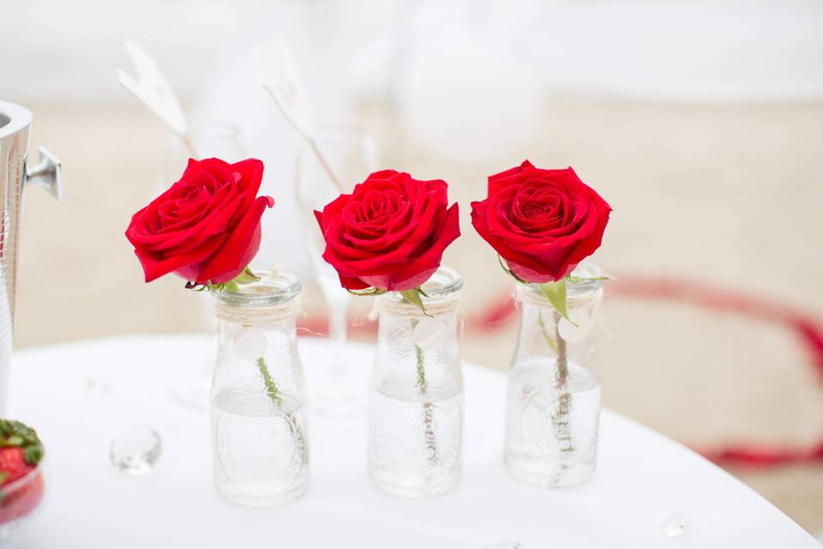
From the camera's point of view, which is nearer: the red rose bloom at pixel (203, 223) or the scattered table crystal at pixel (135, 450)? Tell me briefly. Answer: Closer: the red rose bloom
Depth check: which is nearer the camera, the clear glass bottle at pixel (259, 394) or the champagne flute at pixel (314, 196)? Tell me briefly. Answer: That would be the clear glass bottle.
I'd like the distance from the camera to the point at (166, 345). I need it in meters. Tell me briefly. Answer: The point at (166, 345) sits about 1.138m away.
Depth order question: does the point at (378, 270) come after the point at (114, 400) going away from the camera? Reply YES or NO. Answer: NO
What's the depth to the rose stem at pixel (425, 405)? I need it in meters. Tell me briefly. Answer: It's about 0.891m away.
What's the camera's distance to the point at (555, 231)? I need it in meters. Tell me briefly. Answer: Its depth is about 0.810m.
